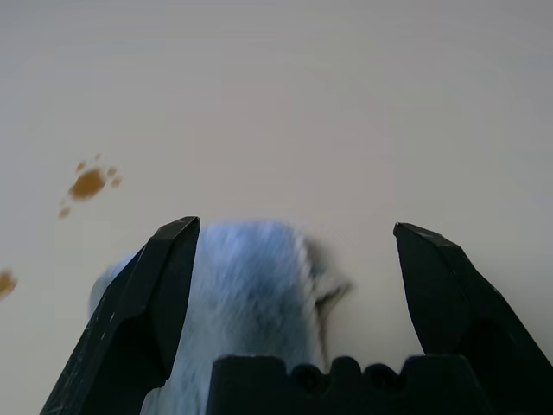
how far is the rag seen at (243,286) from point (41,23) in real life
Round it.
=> Approx. 66 centimetres.
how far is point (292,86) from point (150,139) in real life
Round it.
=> Approx. 13 centimetres.
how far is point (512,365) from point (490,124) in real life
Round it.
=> Approx. 18 centimetres.
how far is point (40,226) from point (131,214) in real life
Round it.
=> Approx. 8 centimetres.
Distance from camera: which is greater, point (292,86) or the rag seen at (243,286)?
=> Point (292,86).
